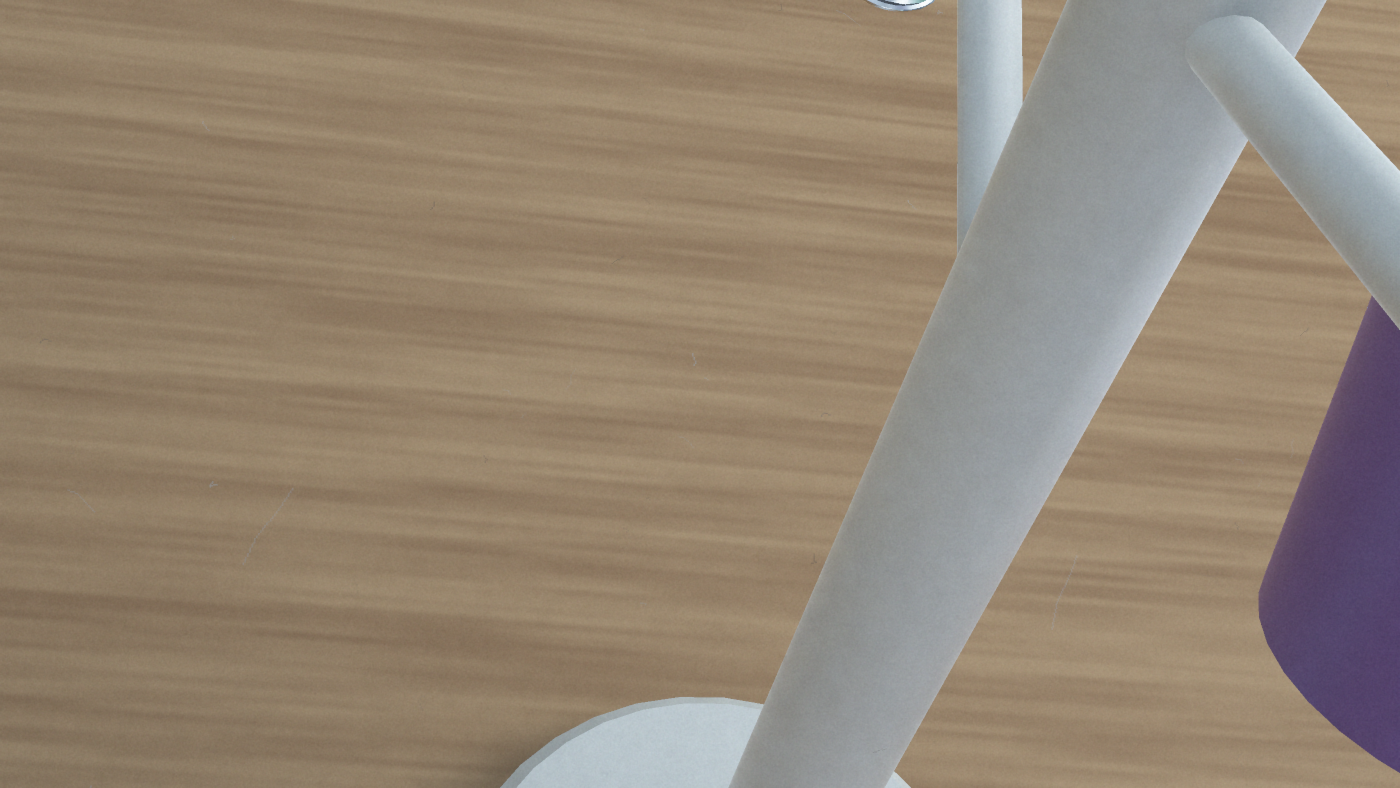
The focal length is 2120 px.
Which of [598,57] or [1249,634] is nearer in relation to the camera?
[1249,634]

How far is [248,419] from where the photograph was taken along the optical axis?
45.2 centimetres

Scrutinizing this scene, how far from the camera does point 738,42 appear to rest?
0.55 metres

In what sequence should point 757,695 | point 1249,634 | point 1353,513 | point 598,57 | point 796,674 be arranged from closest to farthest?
point 1353,513 < point 796,674 < point 757,695 < point 1249,634 < point 598,57

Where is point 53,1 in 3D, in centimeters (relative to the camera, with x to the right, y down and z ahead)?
(-15.7, -9.5, 51.4)

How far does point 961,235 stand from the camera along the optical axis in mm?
263

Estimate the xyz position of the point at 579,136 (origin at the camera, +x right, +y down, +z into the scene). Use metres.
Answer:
(-0.030, -0.063, 0.519)

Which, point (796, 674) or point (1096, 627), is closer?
point (796, 674)

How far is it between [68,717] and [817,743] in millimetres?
170

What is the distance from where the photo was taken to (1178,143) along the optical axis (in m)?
0.20

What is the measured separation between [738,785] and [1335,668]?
98 mm

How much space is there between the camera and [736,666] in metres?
0.44

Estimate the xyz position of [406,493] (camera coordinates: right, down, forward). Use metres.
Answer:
(-0.062, 0.021, 0.448)

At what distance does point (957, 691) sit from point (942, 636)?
0.17 metres

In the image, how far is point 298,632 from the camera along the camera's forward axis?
16.69 inches

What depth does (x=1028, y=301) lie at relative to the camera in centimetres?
22.5

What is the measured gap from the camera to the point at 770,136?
531 mm

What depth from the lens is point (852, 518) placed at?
274 mm

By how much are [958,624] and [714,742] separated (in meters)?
0.14

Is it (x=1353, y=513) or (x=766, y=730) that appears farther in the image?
(x=766, y=730)

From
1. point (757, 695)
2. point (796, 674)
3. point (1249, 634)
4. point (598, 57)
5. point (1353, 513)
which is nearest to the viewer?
point (1353, 513)

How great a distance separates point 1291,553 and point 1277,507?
0.20 m

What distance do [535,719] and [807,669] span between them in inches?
5.37
